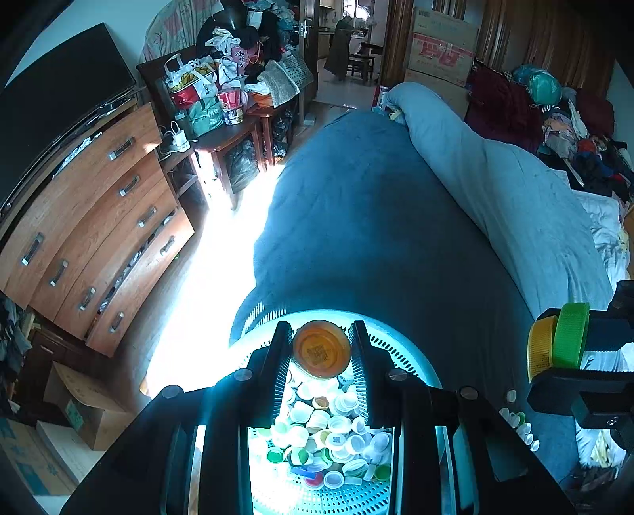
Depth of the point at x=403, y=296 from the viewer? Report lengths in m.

About 0.507 m.

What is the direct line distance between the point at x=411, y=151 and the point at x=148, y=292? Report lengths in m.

About 1.310 m apart.

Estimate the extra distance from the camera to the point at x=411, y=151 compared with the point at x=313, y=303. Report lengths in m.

The point at x=411, y=151 sits 0.355 m further back.

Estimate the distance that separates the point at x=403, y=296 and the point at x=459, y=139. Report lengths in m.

My estimate is 0.657 m.

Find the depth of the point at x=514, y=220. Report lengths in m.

The point at x=514, y=220 sits about 0.590 m away.

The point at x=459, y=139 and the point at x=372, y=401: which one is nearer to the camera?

It looks like the point at x=372, y=401 is nearer.

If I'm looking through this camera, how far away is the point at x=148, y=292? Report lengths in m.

It's roughly 0.942 m from the lens.

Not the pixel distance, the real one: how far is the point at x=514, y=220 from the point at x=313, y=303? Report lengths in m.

Around 0.694 m, point to point.

